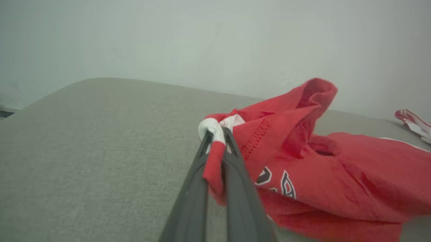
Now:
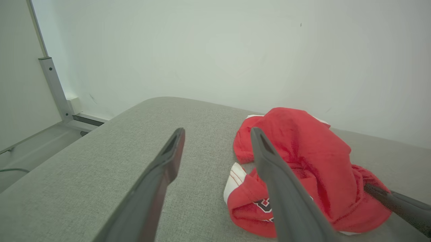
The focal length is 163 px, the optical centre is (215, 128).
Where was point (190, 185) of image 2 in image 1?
[107, 191]
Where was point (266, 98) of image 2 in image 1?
[222, 76]
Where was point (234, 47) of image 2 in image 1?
[181, 16]
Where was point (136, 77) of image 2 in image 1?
[64, 57]
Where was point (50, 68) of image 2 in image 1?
out of view
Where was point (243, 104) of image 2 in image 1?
[198, 84]
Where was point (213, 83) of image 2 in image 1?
[161, 60]
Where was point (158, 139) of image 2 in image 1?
[72, 132]
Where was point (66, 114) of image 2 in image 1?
out of view
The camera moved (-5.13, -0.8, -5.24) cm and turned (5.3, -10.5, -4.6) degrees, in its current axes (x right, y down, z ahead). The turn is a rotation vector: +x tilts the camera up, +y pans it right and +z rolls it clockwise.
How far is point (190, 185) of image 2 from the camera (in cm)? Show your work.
In image 1: (107, 191)
Lens distortion: small
Corrected for the turn = (107, 191) rotated by (-5.3, 10.5, 4.6) degrees = (138, 194)
Disparity in x = 138 - 190 = -52 px
Pixels from centre = 138 - 215 = -77 px
Depth = (focal length * move right - pixels from centre * move ahead) / disparity = (163 * (-5.13) - (-77) * (-5.24)) / (-52) = (-836.19 - 403.48) / (-52) = -1239.67 / (-52) = 23.8 cm
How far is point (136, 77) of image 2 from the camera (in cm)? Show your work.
In image 1: (64, 57)
Lens distortion: too large to triangulate
Depth ≈ 68.8 cm
